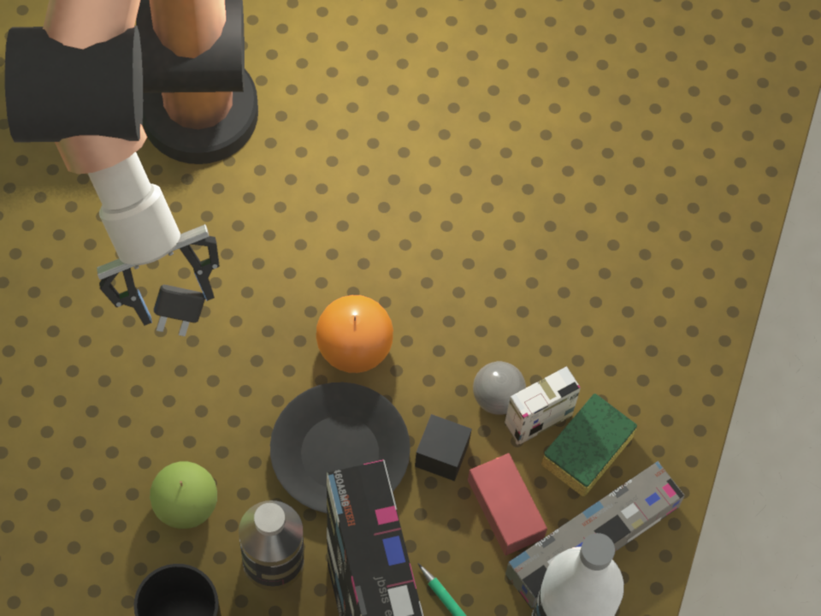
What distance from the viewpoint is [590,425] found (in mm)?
2172

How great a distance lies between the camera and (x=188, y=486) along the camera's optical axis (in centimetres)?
210.0

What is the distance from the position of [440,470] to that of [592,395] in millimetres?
181

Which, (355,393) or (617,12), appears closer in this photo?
(355,393)

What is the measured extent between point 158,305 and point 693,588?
120.4 centimetres

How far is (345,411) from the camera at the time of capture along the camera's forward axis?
2201mm

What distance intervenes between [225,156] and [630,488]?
59.6 centimetres

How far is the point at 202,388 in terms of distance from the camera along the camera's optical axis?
221.3 cm

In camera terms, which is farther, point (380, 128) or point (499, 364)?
point (380, 128)

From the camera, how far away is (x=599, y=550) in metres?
1.840

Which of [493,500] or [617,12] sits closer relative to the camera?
[493,500]

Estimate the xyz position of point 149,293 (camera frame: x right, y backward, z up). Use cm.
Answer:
(-28.8, -225.6, 1.6)

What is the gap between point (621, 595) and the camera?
6.361 ft

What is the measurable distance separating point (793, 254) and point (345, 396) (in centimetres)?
112.0

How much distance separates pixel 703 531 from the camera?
291.2 centimetres

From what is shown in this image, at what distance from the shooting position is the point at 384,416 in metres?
2.192

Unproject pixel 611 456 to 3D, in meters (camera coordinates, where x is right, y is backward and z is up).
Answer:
(0.211, -2.158, -0.156)
